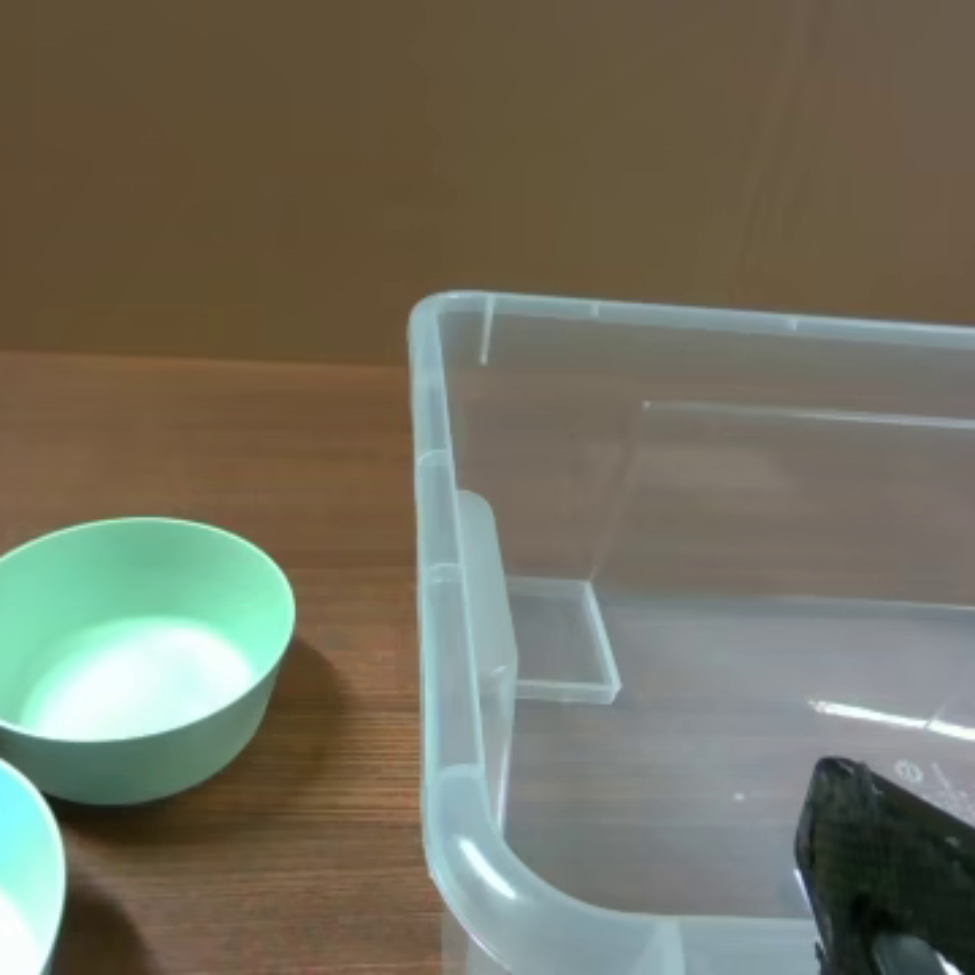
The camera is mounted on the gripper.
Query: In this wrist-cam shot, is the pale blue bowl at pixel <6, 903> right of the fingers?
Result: no
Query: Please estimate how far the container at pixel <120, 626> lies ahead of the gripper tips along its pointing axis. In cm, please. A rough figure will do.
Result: around 23 centimeters
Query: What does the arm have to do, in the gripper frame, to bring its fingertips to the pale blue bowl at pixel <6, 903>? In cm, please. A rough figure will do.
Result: 11 centimeters left / 15 centimeters down / 10 centimeters forward
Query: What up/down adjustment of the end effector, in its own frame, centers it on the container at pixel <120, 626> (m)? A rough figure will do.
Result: 0.14 meters down
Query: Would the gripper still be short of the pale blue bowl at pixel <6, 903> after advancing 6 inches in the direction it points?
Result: no
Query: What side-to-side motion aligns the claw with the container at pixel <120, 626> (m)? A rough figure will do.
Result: 0.11 meters left
